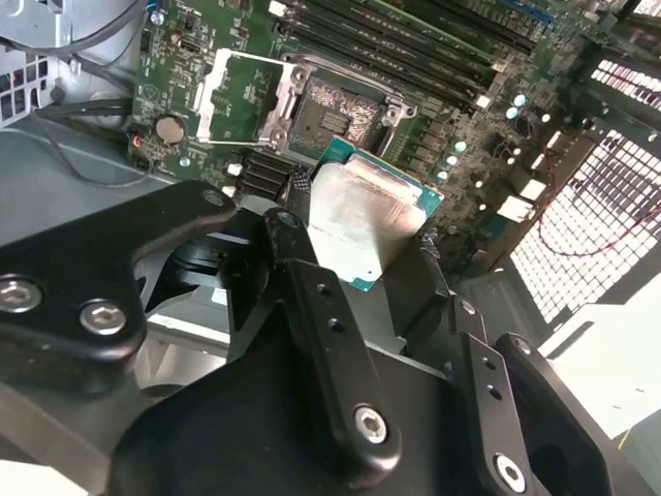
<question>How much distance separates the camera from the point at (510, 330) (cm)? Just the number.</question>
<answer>27.3</answer>
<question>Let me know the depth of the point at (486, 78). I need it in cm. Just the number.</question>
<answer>27.6</answer>
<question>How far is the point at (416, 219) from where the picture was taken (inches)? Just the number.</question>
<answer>5.7</answer>
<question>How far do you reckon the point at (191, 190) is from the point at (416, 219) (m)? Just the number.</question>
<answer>0.078</answer>
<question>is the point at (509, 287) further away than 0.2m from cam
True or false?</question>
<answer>true</answer>
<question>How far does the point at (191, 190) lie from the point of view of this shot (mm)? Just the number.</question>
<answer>101</answer>
